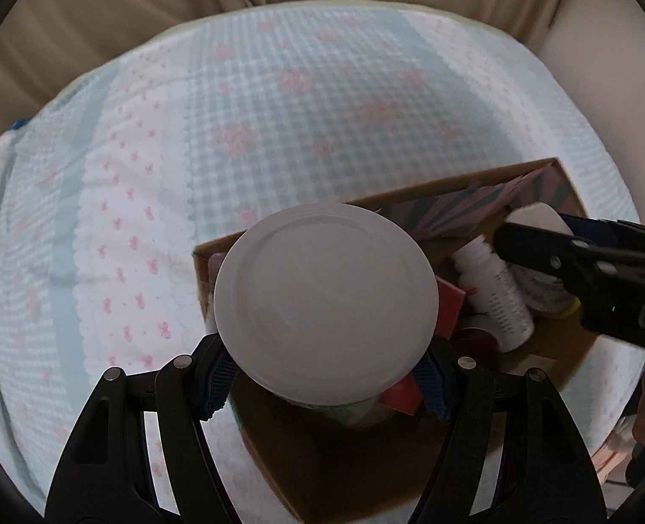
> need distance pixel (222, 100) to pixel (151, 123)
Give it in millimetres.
About 106 millimetres.
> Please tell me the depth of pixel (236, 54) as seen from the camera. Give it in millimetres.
About 306 millimetres.
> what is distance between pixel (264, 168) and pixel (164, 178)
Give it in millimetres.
About 116 millimetres.
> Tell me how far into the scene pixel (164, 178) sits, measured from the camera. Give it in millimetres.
About 241 millimetres.
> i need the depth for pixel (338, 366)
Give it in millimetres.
About 75 millimetres.
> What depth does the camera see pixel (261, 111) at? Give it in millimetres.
About 272 millimetres.
